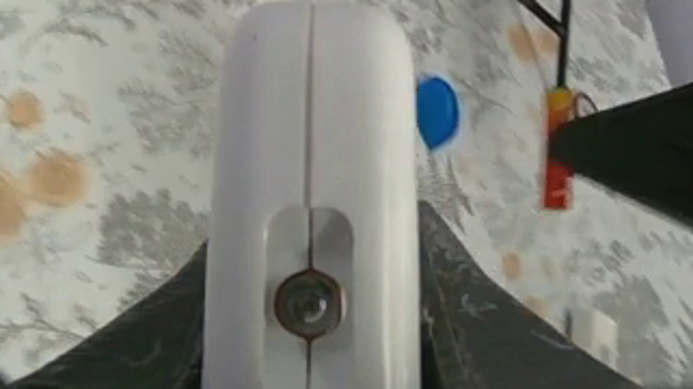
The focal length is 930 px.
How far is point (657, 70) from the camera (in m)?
0.959
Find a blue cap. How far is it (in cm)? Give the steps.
Pixel: (441, 109)
Edges: (438, 76), (438, 148)
Apparent size = 148 - 76 = 72 px
Physical size ≈ 5.2 cm
Depth = focal length × physical size / apparent size = 930 × 5.2 / 72 = 67.2 cm
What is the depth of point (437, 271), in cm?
10.9
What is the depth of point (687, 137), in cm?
30.8
